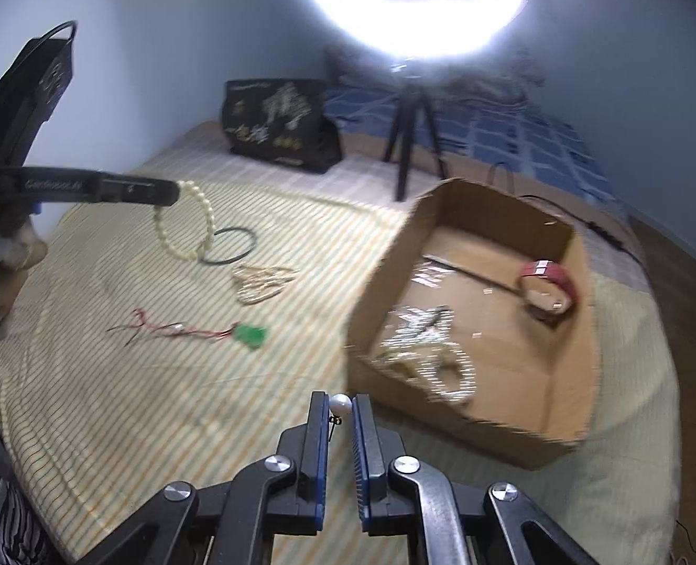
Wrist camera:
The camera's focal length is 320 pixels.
1. What's the depth of the cardboard box near 562,424 in this frame? In millimetres, please. Roughly is fine. Tell me briefly.
Somewhere near 174 mm.
2. How far into the scene is the green pendant near 250,336, counting from the camera? In millimetres, please. Roughly is fine. Tell me briefly.
About 263 mm.
3. How distant is the cardboard box near 562,424 from the small pearl earring near 339,405? In millimetres, please. Roughly is fine. Tell me briefly.
approx 173 mm
4. Work out how far the small pearl earring near 339,405 is from the camera's viewpoint. In millimetres, please. Roughly is fine. Tell me briefly.
119 mm or so.
5. So how far away from us is the spot at pixel 431,243 in this picture? In millimetres, please. Roughly is fine. Tell me briefly.
Its depth is about 342 mm.
6. How far does the spot at pixel 240,226 lie from the point of view of this shot? In millimetres, please. Roughly is fine. Tell me briefly.
Somewhere near 377 mm.
7. Estimate the distance from the camera to the spot at pixel 330,43. In millimetres, please. Roughly is fine. Tell me briefly.
Depth: 971 mm.
8. distance camera the spot at pixel 532,445
In millimetres, please. Roughly is fine. Tell me briefly.
Somewhere near 148 mm.
